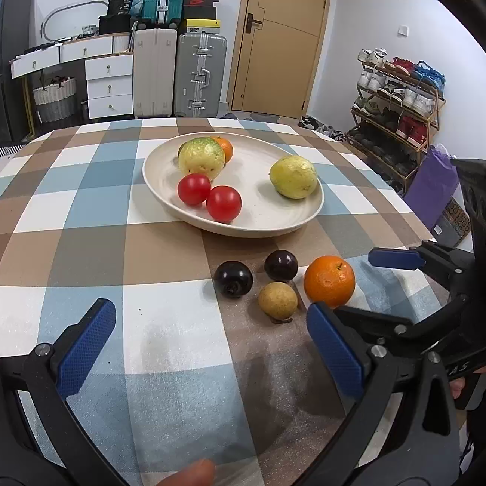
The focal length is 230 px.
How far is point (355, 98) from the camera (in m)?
1.320
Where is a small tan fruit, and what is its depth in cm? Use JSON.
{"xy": [277, 300], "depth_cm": 13.4}
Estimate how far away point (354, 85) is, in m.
1.278
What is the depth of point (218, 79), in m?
1.310
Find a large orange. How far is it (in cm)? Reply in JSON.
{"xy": [328, 280], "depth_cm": 13.5}
